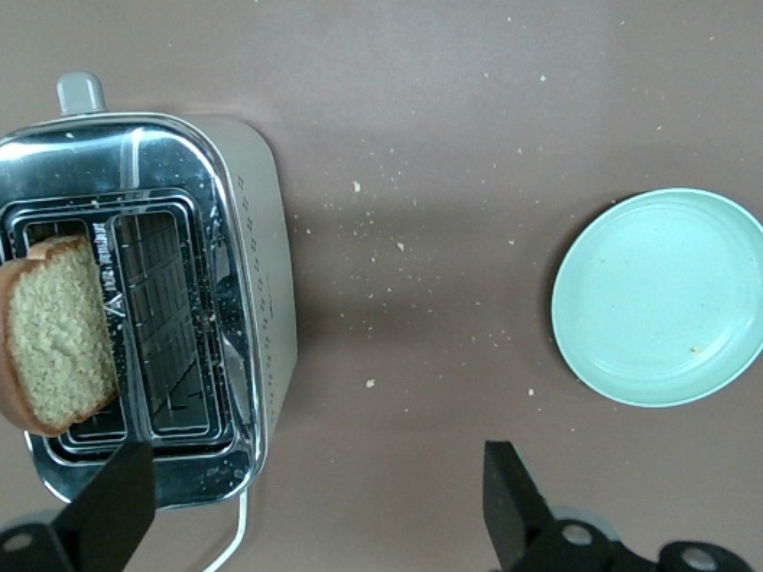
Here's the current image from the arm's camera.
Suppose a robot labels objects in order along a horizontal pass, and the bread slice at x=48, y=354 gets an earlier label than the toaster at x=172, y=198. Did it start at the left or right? left
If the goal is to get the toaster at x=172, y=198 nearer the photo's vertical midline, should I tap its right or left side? left
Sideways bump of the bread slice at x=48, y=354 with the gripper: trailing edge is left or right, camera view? right
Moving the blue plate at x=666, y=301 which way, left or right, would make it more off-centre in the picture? right
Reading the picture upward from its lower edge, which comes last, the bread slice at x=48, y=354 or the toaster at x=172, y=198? the toaster
